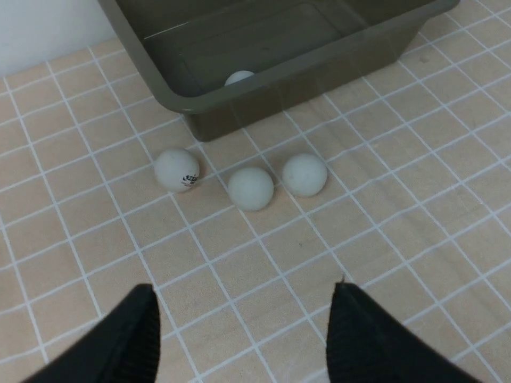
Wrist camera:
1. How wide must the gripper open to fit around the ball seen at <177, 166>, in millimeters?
38 millimeters
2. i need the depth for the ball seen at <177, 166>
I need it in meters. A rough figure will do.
0.42 meters
